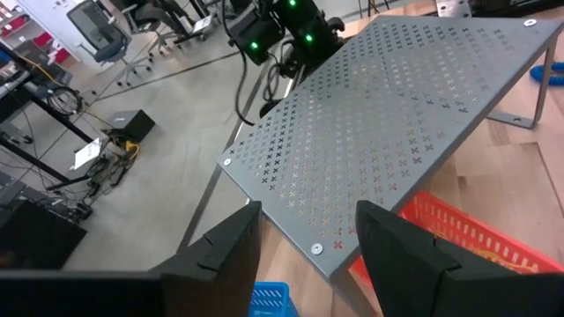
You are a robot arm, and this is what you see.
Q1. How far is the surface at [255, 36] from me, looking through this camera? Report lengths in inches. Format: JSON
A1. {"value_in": 17.2}

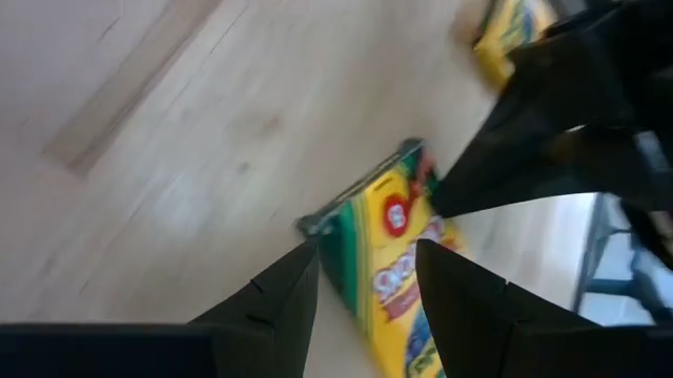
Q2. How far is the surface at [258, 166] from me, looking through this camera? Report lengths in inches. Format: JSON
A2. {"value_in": 4.4}

